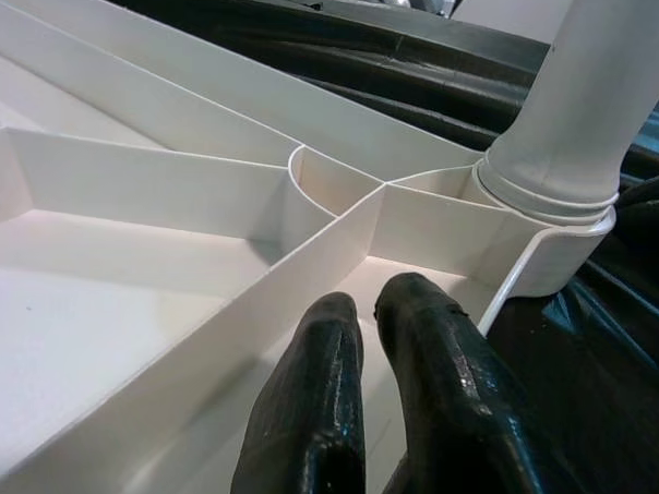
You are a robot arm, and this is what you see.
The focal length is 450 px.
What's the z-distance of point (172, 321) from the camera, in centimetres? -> 14.8 cm.
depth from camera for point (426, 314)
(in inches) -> 3.1 in.
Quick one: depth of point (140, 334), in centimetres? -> 14.3 cm.
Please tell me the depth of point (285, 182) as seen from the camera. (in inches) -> 6.8 in.
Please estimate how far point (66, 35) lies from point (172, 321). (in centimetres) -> 22.0 cm.
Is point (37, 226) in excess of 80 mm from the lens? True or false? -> True.
